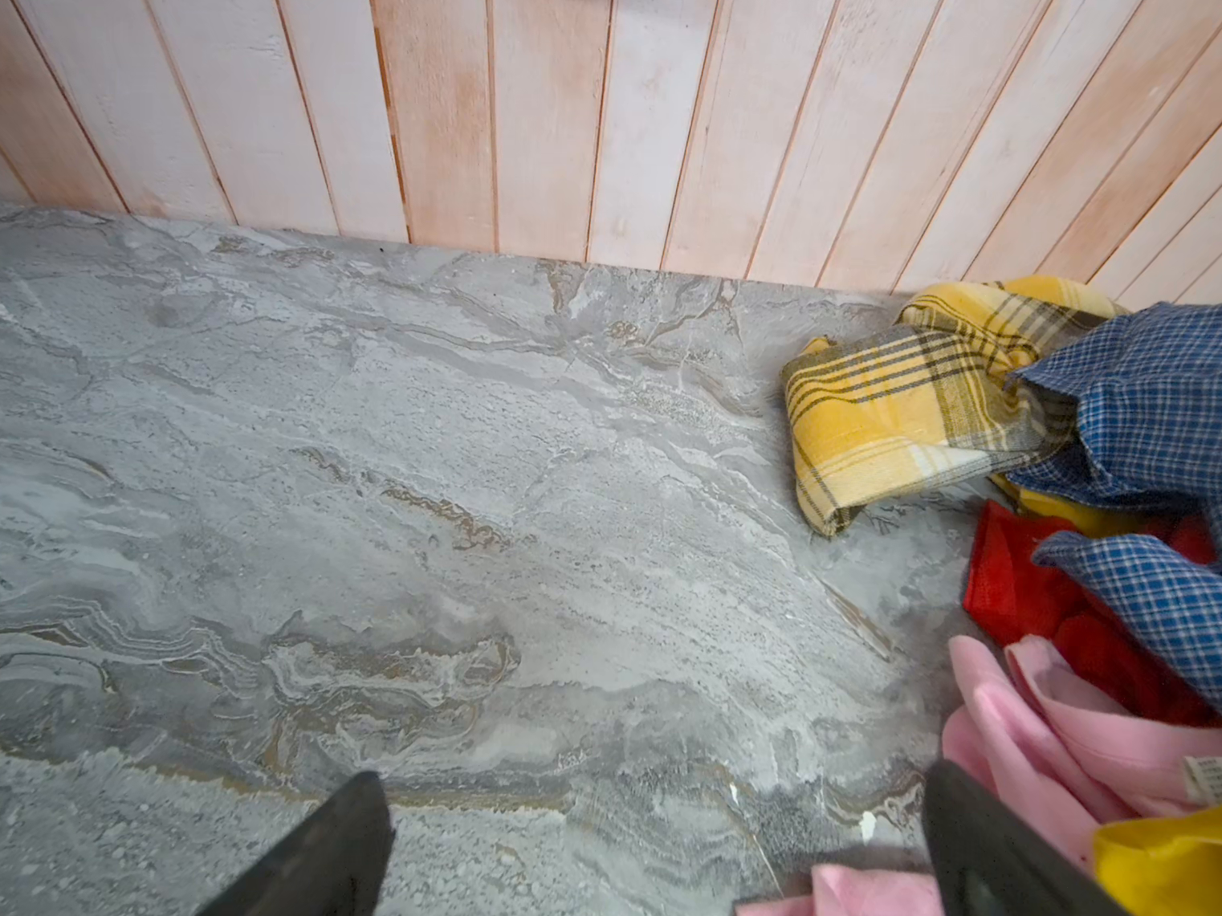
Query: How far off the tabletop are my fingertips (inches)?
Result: About 5.8 in
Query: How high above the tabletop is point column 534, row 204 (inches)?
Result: About 0.8 in
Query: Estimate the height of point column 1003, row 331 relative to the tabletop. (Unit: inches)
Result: About 3.1 in
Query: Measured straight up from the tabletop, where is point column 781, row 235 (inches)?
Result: About 0.9 in
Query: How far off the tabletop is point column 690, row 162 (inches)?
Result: About 2.5 in
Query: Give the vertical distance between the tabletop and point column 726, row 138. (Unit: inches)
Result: About 3.2 in
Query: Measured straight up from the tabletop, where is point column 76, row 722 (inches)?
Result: About 0.0 in
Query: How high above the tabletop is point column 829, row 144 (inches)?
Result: About 3.5 in
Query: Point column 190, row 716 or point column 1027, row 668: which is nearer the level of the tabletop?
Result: Point column 190, row 716
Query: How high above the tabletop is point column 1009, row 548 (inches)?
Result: About 0.7 in
